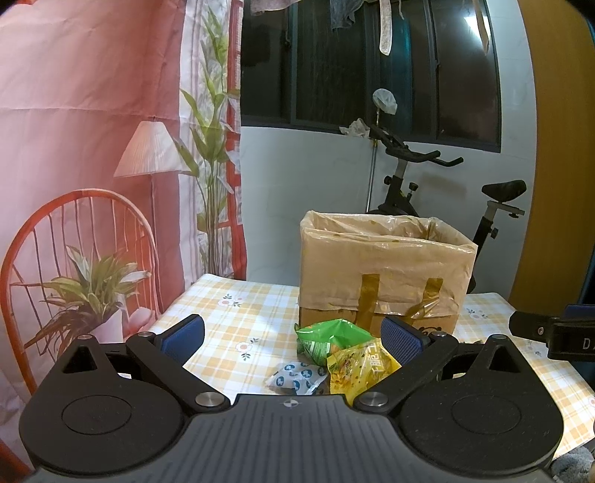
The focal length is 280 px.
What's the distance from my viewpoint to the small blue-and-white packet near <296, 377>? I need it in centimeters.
Approx. 37.9 centimeters.
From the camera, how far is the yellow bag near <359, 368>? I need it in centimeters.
Approx. 30.2 centimeters.
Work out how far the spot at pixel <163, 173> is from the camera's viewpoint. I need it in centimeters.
Approx. 58.3 centimeters.
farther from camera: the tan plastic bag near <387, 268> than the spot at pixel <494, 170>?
No.
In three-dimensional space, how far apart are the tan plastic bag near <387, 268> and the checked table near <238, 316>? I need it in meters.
Approx. 0.341 meters.
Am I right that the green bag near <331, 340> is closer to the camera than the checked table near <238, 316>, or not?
Yes.
